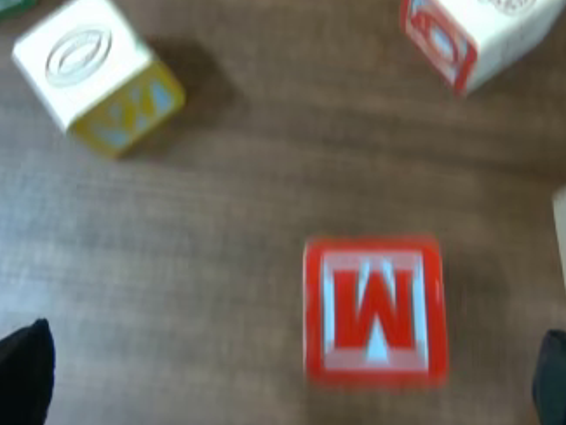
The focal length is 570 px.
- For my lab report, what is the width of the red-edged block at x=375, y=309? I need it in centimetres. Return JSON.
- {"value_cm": 3}
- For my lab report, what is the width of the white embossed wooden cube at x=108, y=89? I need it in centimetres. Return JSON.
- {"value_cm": 3}
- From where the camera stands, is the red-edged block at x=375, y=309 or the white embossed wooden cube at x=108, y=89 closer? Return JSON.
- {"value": "red-edged block"}
